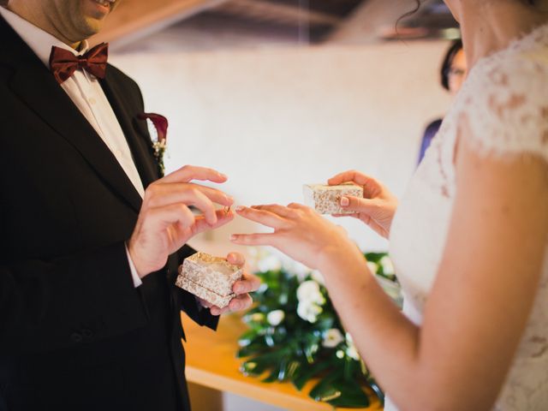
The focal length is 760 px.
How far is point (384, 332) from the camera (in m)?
0.857
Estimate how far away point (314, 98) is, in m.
2.302
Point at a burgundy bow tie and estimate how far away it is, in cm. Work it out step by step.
Location: (74, 62)
Endpoints: (50, 65), (106, 58)
Apparent span = √((106 - 50)² + (65 - 58)²) = 56 px
Actual span ≈ 8.4 cm
Distance = focal length · actual span / apparent span = 760 · 8.4 / 56 = 114.0 cm
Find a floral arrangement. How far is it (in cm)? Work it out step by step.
Location: (307, 333)
Endpoints: (258, 261), (359, 407)
Apparent span = √((359 - 258)² + (407 - 261)²) = 178 px
Actual span ≈ 38.8 cm
Distance = focal length · actual span / apparent span = 760 · 38.8 / 178 = 165.7 cm
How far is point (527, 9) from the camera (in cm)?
88.3
